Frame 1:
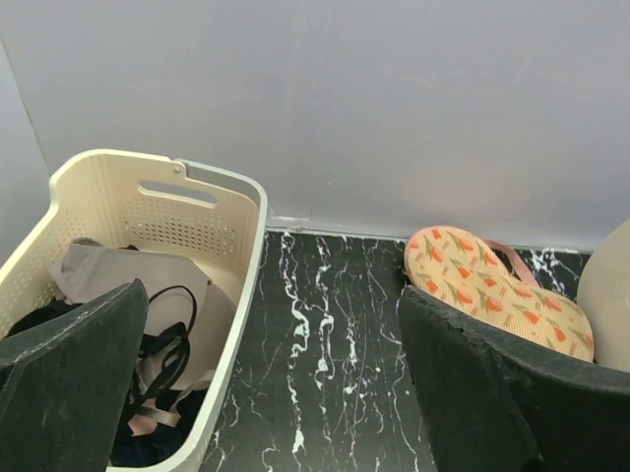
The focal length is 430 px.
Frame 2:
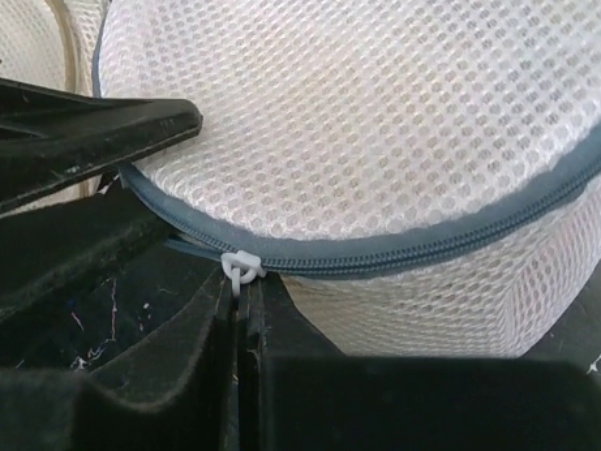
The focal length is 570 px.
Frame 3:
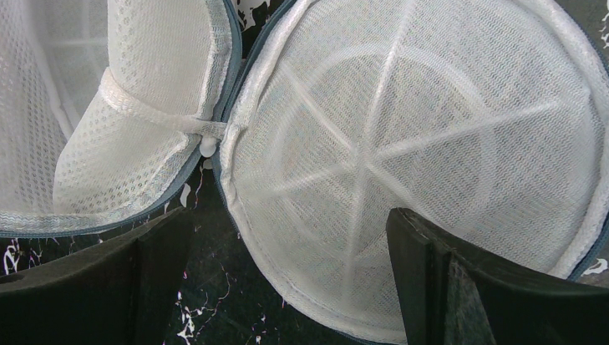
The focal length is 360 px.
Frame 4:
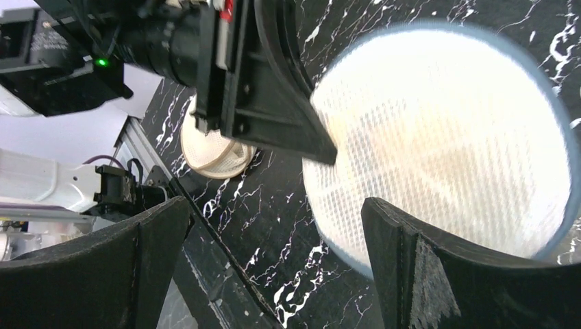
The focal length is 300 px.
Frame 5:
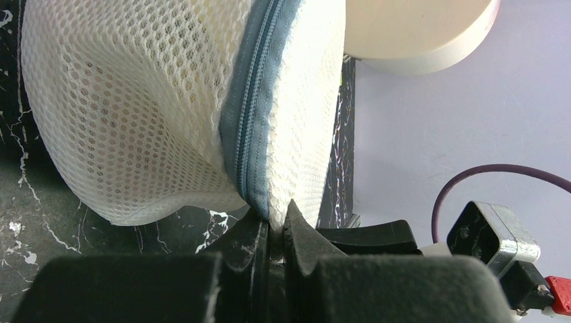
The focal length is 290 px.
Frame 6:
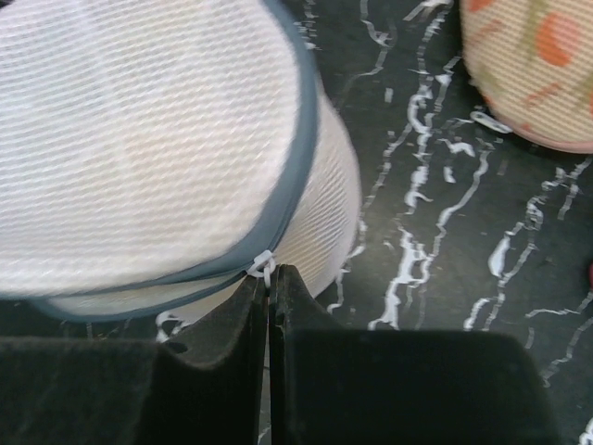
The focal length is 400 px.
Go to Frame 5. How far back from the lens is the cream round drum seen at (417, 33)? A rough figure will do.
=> 363 mm
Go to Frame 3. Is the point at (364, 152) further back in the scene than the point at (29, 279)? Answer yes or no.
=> yes
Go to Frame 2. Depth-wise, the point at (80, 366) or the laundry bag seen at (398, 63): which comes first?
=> the laundry bag seen at (398, 63)
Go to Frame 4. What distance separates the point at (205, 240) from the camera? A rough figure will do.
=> 496 mm
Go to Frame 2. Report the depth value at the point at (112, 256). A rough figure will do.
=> 135 mm
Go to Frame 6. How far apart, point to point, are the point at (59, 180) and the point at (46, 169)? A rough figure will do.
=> 7 mm
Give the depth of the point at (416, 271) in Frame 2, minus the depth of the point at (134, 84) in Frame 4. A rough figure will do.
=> -593 mm
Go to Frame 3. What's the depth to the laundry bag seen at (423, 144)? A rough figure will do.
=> 139 mm
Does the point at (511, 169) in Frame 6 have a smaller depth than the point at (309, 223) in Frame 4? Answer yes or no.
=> yes
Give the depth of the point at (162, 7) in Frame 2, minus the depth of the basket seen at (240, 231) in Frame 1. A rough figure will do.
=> -415 mm
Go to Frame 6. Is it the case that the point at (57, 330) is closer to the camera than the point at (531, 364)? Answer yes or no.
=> no
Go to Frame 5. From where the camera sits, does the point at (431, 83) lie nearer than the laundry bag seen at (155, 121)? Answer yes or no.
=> no
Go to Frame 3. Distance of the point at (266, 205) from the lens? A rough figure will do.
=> 176 mm
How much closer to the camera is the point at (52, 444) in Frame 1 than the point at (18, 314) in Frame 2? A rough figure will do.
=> 37 mm
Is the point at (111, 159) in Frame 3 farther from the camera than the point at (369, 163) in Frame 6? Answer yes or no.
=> no
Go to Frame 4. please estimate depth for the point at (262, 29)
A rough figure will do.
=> 179 mm
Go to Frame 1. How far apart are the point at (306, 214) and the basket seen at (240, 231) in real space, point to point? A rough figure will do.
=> 220 mm
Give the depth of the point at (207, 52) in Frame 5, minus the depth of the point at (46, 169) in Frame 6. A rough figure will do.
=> -36 mm
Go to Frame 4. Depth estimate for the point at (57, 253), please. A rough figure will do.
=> 74 mm
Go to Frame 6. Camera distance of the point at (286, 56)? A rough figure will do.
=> 138 mm
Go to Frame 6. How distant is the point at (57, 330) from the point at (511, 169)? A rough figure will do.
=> 334 mm
